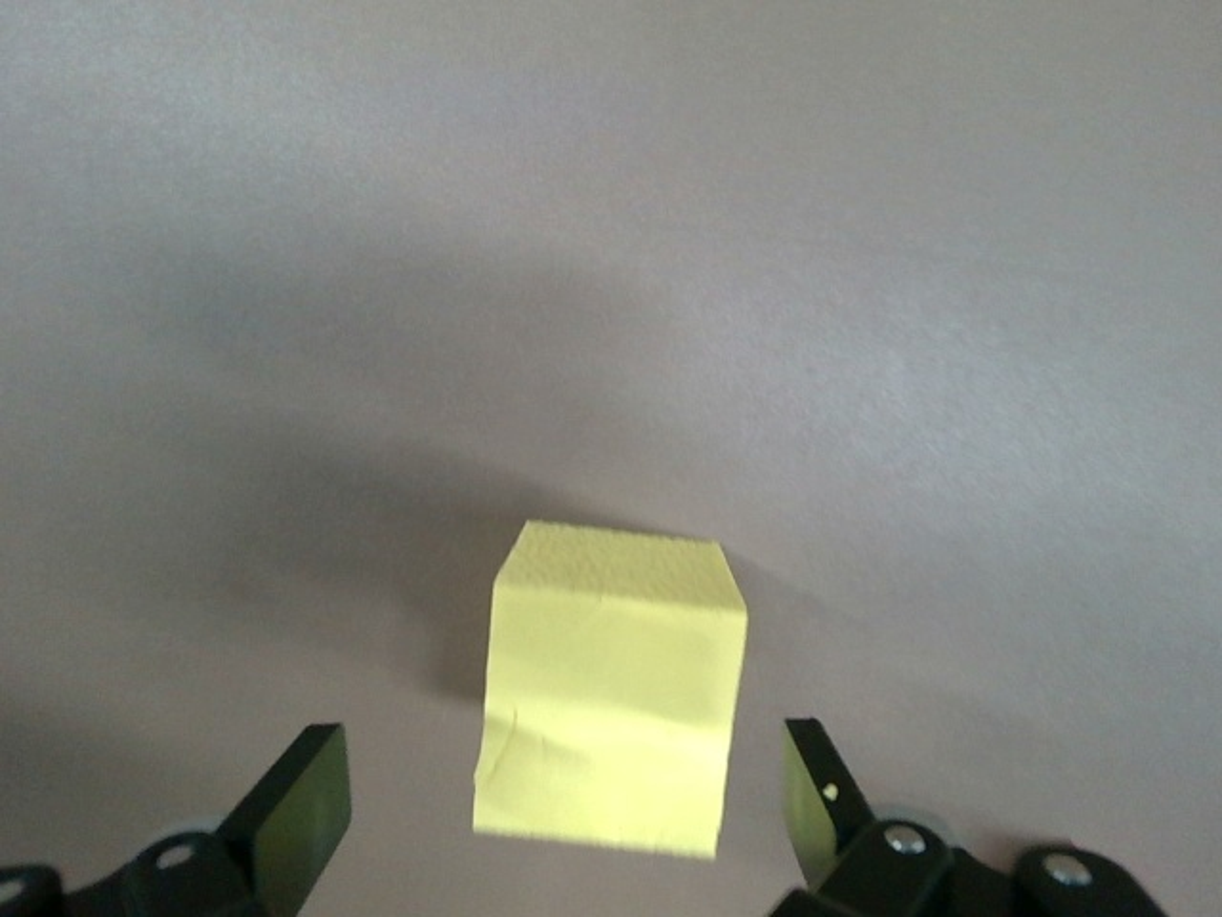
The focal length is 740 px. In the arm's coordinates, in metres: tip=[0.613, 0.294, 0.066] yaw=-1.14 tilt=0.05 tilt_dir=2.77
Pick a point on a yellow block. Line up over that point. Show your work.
Yellow block: pixel (617, 644)
Spot straight below the gripper: (572, 699)
Offset right in the image ≈ 0.011 m
Offset up in the image ≈ 0.014 m
Image right, in the arm's axes = (cos(yaw), sin(yaw)) = (cos(-1.14), sin(-1.14)) = (0.418, -0.909)
Image up, in the arm's axes = (-sin(yaw), cos(yaw)) = (0.909, 0.418)
Move = offset right × image right + offset up × image up = 0.011 × (0.418, -0.909) + 0.014 × (0.909, 0.418) = (0.017, -0.004) m
Goal = tip + move = (0.613, 0.294) + (0.017, -0.004) = (0.630, 0.290) m
Length of the move = √(0.017² + (-0.004)²) = 0.017 m
Already lined up (within 0.02 m)? 0.017 < 0.02, so yes
